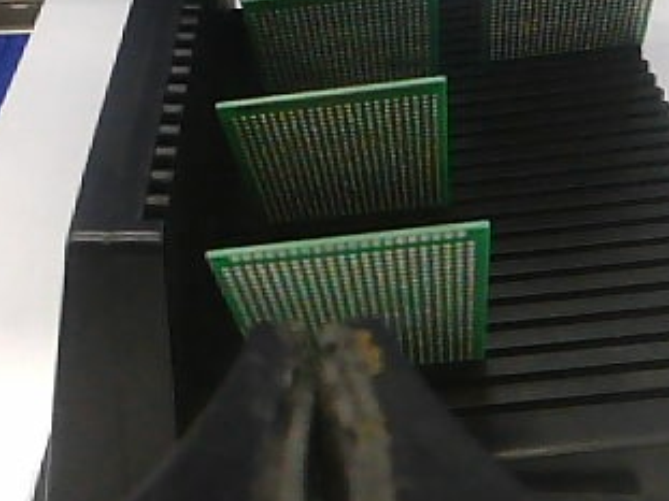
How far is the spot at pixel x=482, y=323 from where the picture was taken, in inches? 10.5 inches
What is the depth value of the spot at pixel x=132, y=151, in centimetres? 24.9 centimetres
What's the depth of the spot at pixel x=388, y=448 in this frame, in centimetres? 9.1 centimetres
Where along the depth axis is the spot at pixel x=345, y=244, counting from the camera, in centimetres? 22.6 centimetres
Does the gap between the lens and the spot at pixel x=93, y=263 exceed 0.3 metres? No
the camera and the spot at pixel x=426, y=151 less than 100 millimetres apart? No
